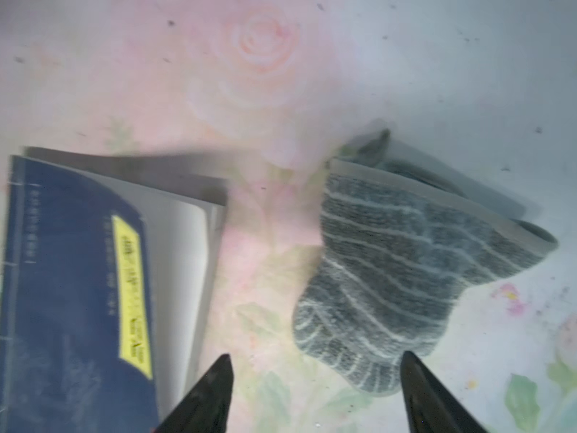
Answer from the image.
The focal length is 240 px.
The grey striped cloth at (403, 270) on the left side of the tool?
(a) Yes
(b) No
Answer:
(b) No
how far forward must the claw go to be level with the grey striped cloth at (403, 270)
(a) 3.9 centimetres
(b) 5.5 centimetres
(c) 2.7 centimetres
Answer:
(a) 3.9 centimetres
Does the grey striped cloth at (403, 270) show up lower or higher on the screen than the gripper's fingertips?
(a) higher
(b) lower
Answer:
(a) higher
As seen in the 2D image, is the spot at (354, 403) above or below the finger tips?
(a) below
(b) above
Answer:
(a) below
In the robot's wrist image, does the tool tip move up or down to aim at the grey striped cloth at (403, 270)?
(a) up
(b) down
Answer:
(a) up
